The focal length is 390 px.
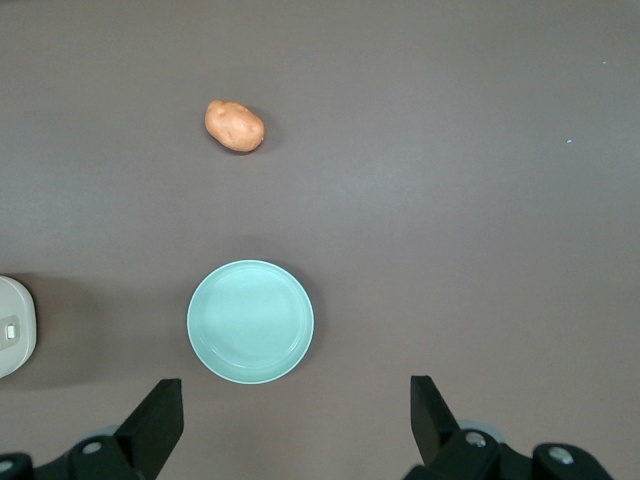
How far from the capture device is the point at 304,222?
2.059ft

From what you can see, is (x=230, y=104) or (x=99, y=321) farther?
(x=99, y=321)

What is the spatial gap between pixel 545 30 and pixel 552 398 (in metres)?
0.62

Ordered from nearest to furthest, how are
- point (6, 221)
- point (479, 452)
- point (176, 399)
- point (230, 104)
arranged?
point (479, 452), point (176, 399), point (230, 104), point (6, 221)

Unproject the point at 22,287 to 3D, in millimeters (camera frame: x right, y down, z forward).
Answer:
(-469, 73, 592)

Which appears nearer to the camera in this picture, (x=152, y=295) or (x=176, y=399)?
(x=176, y=399)

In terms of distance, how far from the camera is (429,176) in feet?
2.07

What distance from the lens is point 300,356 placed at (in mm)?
615

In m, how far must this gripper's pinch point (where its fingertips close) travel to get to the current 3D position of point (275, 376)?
0.49

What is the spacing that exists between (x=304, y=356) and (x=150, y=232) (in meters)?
0.32

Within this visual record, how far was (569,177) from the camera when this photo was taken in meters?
0.64

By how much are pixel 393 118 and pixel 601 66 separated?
14.08 inches

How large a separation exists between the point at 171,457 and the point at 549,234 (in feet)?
2.41

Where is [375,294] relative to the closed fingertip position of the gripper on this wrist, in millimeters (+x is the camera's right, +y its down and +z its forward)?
(94, 36, 483)

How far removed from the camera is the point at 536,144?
0.63m

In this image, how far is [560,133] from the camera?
0.63 metres

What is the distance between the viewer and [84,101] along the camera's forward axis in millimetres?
606

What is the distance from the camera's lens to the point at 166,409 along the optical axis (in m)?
0.12

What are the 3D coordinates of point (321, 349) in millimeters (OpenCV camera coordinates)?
(-5, 181, 639)

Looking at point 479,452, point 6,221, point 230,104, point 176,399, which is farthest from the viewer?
point 6,221

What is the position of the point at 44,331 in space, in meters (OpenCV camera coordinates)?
(-0.456, 0.148, 0.622)

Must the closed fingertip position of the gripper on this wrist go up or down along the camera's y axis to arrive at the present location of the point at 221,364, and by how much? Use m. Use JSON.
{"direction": "down", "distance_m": 0.146}

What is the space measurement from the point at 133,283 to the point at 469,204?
565mm

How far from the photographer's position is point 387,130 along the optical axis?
624 mm

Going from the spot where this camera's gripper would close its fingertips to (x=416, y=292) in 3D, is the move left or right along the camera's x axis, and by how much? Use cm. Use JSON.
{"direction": "right", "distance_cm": 16.2}

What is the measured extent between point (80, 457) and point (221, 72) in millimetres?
620

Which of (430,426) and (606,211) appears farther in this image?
(606,211)
